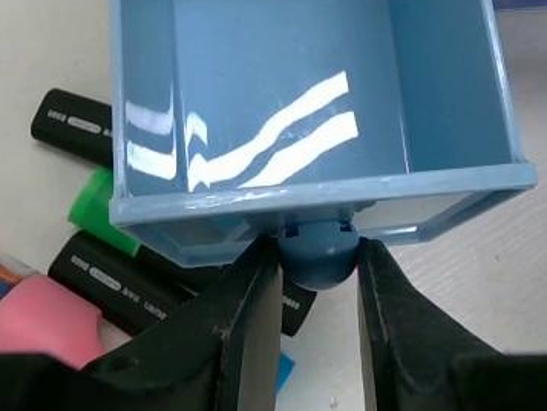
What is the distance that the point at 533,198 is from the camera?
26.7cm

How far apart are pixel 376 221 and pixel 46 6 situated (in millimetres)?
217

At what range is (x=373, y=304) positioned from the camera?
10.0cm

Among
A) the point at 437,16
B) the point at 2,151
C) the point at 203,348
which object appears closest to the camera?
the point at 203,348

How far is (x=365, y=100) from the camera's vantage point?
172 millimetres

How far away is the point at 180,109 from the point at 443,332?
0.357ft

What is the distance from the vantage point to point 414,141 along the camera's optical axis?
0.162 metres

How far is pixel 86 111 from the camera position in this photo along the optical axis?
26.1 cm

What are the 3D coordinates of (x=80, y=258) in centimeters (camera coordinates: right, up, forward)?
(-7.7, -2.1, 25.3)

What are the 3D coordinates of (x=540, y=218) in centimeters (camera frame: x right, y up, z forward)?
(12.3, -0.6, 26.5)

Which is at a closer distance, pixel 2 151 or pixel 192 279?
pixel 192 279

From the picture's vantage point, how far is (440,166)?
143mm

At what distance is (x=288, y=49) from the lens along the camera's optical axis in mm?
177

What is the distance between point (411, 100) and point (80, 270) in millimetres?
155

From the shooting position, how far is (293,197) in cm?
10.2

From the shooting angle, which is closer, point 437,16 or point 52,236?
point 437,16

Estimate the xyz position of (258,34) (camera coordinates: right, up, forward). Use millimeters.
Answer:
(-4, 51, 178)

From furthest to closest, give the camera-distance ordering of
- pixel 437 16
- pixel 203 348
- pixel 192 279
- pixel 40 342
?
pixel 192 279, pixel 40 342, pixel 437 16, pixel 203 348

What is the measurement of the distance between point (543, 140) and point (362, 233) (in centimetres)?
16.3

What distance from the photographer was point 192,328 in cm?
9.2

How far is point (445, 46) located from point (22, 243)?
20.1cm

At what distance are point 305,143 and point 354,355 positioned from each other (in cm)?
12.3

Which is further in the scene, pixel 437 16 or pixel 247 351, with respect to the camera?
pixel 437 16
